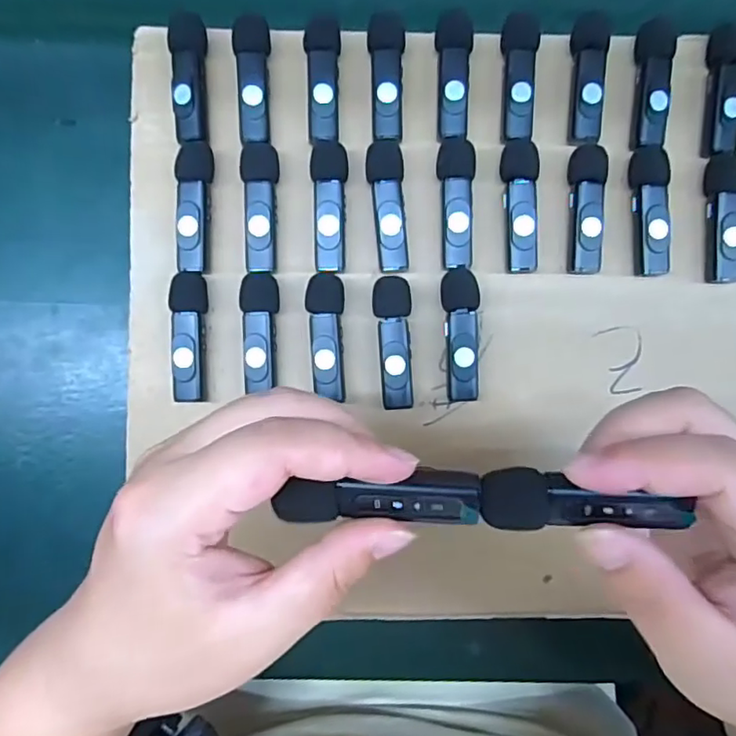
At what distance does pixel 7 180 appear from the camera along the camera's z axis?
32.2 centimetres

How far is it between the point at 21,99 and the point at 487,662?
1.334ft

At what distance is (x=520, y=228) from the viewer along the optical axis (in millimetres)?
289

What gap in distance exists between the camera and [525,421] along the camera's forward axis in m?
0.302

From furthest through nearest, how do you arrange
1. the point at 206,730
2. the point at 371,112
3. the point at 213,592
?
1. the point at 371,112
2. the point at 206,730
3. the point at 213,592

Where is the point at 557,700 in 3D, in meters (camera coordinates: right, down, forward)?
(0.106, 0.185, 0.325)

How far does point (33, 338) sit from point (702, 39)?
0.399 metres

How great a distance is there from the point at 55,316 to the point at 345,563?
0.793ft

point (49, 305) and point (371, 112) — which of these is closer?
point (371, 112)

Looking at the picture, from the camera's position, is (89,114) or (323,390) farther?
(89,114)

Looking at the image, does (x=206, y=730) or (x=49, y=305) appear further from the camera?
(x=49, y=305)

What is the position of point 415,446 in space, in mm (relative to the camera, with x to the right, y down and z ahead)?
(25, 41, 305)

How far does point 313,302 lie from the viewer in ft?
0.953

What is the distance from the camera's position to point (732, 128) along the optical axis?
0.297m

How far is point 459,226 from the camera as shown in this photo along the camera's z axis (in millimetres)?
288

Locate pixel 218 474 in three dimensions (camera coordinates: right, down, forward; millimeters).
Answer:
(-40, 29, 156)

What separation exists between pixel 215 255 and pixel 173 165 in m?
0.048

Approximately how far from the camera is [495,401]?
304 millimetres

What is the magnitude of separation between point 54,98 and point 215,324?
164 millimetres

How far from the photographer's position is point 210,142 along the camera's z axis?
0.973 ft

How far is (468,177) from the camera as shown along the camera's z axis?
293 millimetres

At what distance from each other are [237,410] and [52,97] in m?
0.256

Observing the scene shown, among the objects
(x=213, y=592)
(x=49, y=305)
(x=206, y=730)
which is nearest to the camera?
(x=213, y=592)
